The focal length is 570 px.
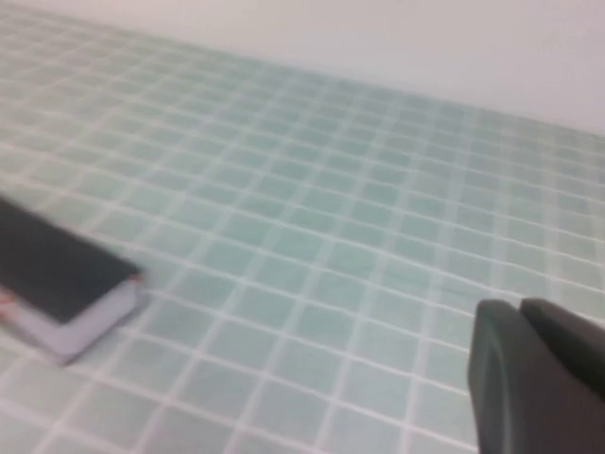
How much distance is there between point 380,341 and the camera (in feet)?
1.381

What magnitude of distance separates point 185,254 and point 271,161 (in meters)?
0.162

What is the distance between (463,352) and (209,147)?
33.2 cm

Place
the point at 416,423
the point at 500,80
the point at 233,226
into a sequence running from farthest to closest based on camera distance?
1. the point at 500,80
2. the point at 233,226
3. the point at 416,423

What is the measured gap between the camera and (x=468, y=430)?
0.365m

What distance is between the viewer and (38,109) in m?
0.622

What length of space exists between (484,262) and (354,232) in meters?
0.114

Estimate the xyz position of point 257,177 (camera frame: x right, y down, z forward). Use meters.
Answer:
(-0.042, -0.061, 0.565)

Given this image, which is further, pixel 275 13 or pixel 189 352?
pixel 275 13

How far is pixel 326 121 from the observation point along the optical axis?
26.53 inches

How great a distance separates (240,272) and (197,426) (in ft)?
0.485

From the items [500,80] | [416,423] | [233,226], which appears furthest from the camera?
[500,80]

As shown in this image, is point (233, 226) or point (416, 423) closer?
point (416, 423)

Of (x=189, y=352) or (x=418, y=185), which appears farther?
(x=418, y=185)

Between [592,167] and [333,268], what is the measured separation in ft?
1.204

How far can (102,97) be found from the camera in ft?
2.162

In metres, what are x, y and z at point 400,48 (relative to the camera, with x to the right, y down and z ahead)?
(0.125, -0.239, 0.724)

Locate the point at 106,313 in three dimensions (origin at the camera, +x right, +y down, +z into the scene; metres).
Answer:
(-0.129, 0.049, 0.384)

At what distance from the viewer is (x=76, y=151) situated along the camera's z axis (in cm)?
56.5

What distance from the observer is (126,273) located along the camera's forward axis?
0.393m

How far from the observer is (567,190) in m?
0.609

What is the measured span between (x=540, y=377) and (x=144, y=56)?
77.2 cm

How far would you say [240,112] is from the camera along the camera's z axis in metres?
0.670
